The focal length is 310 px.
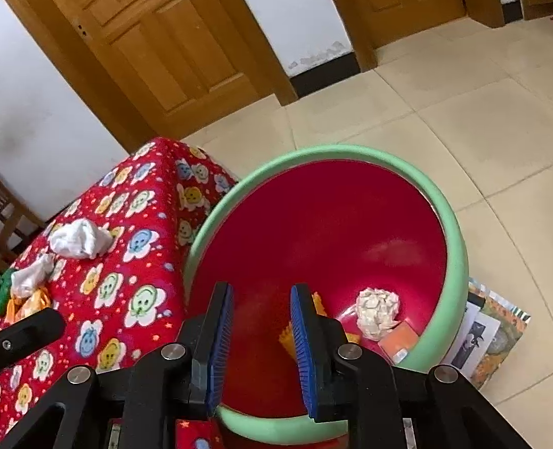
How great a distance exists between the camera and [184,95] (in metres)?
1.633

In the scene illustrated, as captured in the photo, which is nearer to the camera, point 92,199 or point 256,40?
point 92,199

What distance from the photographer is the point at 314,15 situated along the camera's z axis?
1.196m

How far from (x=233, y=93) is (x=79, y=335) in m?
1.645

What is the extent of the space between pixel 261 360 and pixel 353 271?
0.533 feet

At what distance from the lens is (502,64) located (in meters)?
0.995

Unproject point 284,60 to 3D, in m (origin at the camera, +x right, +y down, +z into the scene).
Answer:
(0.044, -0.777, 1.355)

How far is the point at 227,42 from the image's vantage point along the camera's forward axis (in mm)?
1427

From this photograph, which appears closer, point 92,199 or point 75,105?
point 92,199

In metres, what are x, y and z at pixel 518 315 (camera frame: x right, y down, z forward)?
(0.317, 0.123, 0.310)

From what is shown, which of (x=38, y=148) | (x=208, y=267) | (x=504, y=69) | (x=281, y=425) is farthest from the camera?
(x=38, y=148)

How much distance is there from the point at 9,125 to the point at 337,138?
6.245ft

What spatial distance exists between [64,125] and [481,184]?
1.982 meters

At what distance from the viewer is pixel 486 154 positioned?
31.89 inches

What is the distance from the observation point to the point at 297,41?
4.219ft

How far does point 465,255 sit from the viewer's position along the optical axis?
0.166 metres

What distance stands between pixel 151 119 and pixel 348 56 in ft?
3.872

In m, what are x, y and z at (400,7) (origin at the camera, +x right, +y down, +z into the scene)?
(0.706, -1.185, 1.343)

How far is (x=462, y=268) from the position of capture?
0.159m

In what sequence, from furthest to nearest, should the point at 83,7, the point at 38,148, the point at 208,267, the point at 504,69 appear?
1. the point at 38,148
2. the point at 83,7
3. the point at 504,69
4. the point at 208,267

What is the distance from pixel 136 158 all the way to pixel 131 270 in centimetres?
23.9

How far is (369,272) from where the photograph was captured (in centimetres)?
39.9
